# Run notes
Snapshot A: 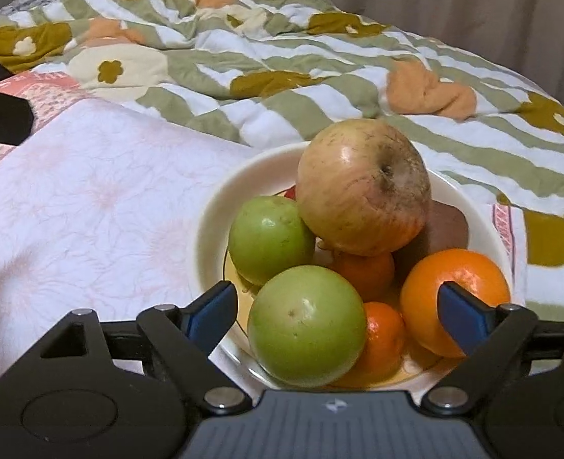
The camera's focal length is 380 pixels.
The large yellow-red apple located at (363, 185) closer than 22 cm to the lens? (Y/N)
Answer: Y.
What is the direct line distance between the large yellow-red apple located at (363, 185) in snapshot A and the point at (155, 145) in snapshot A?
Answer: 22.3 cm
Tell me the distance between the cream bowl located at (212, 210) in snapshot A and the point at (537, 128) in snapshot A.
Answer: I get 79.9 cm.
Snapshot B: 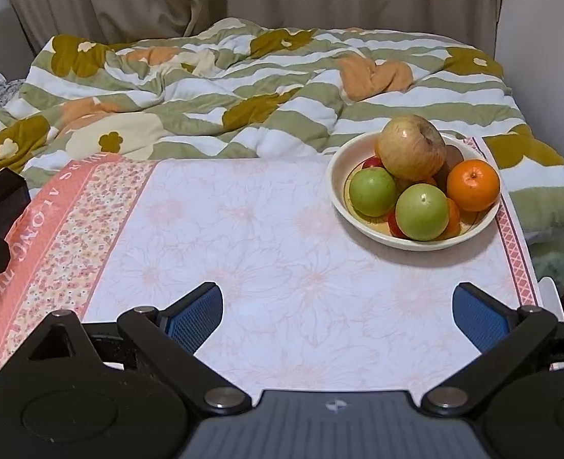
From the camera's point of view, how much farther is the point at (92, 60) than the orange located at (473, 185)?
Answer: Looks like 70.2 cm.
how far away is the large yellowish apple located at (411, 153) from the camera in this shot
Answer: Close to 35.7 cm.
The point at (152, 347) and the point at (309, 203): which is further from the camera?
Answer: That would be the point at (309, 203).
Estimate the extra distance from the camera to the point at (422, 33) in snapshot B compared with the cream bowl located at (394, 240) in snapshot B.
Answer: About 86.6 cm.
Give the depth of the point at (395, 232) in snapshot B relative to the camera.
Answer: Somewhere near 37.7 cm.
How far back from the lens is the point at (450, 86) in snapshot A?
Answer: It's about 73.7 cm away.
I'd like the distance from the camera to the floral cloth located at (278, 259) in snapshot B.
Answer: Somewhere near 39.5 cm.
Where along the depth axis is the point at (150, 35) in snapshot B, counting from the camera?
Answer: Roughly 136.1 cm from the viewpoint.
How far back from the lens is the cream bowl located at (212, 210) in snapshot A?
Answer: I'd say 23.8 cm.
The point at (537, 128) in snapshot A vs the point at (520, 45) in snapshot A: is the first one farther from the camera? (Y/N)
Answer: N.
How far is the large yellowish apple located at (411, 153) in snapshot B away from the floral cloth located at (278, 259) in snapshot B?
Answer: About 17.4 cm apart.
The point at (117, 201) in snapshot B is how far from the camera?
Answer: About 48.6 cm from the camera.
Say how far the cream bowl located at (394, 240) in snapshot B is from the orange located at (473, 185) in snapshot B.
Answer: Estimated: 10.4 cm.
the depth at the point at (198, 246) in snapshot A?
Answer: The point at (198, 246) in snapshot A sits about 21.7 cm away.
